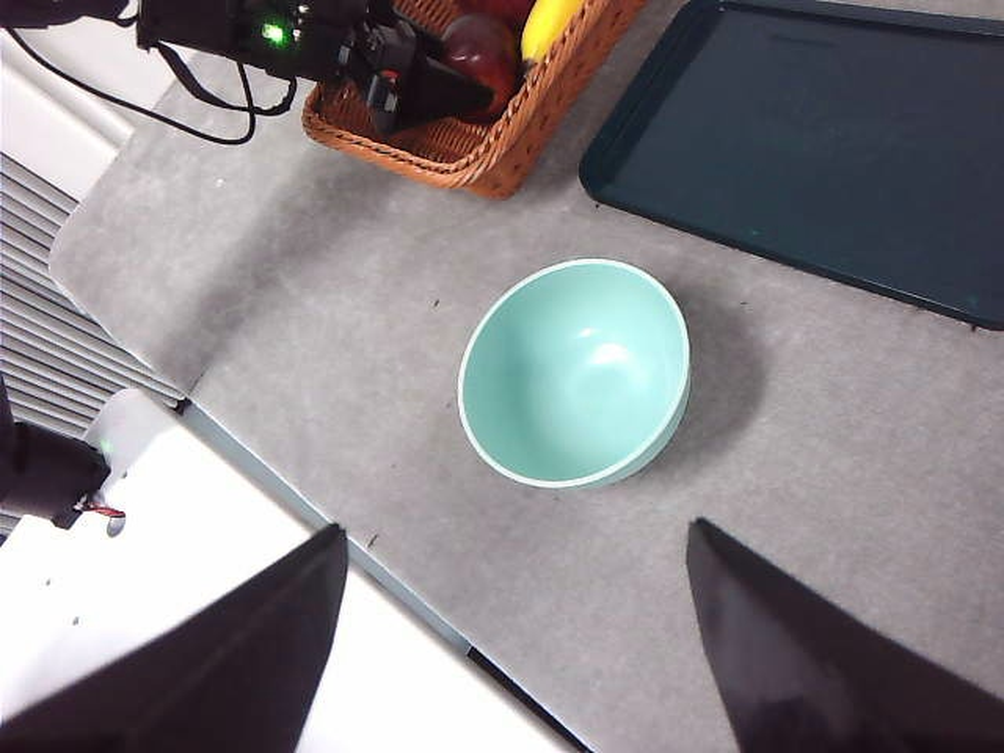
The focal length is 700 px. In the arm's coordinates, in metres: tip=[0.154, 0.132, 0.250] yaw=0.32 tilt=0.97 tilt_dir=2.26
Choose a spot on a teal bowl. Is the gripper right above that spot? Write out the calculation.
Teal bowl: pixel (576, 375)
Spot straight below the gripper: (760, 678)
Offset right in the picture ≈ -0.071 m
Offset up in the picture ≈ 0.155 m
Picture right, in the arm's axes = (cos(yaw), sin(yaw)) = (cos(0.32), sin(0.32)) = (0.949, 0.315)
Picture up, in the arm's axes = (-sin(yaw), cos(yaw)) = (-0.315, 0.949)
Move = offset right × picture right + offset up × picture up = -0.071 × (0.949, 0.315) + 0.155 × (-0.315, 0.949) = (-0.116, 0.125) m
Target = tip + move = (0.154, 0.132) + (-0.116, 0.125) = (0.038, 0.257) m
Distance to move = √((-0.116)² + 0.125²) = 0.171 m
Lined up (within 0.02 m)? 0.171 ≥ 0.02, so no
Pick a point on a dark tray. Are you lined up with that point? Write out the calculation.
Dark tray: pixel (816, 132)
Spot straight below the gripper: (760, 678)
Offset right in the picture ≈ 0.075 m
Offset up in the picture ≈ 0.274 m
Picture right, in the arm's axes = (cos(yaw), sin(yaw)) = (cos(0.32), sin(0.32)) = (0.949, 0.315)
Picture up, in the arm's axes = (-sin(yaw), cos(yaw)) = (-0.315, 0.949)
Move = offset right × picture right + offset up × picture up = 0.075 × (0.949, 0.315) + 0.274 × (-0.315, 0.949) = (-0.015, 0.284) m
Target = tip + move = (0.154, 0.132) + (-0.015, 0.284) = (0.139, 0.416) m
Distance to move = √((-0.015)² + 0.284²) = 0.284 m
Lined up (within 0.02 m)? 0.284 ≥ 0.02, so no
